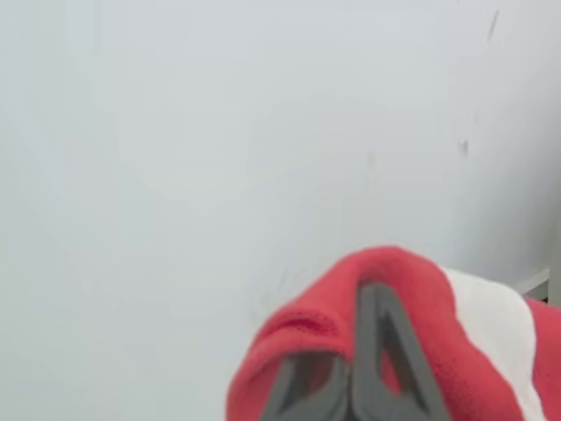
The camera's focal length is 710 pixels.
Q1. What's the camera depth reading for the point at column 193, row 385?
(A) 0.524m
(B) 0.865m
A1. (A)

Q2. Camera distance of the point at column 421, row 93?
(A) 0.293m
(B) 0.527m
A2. (B)

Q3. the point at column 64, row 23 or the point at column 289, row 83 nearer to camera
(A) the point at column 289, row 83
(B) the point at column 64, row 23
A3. (B)

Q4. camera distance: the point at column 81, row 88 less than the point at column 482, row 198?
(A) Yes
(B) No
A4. (A)

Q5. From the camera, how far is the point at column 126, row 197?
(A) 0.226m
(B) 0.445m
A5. (B)

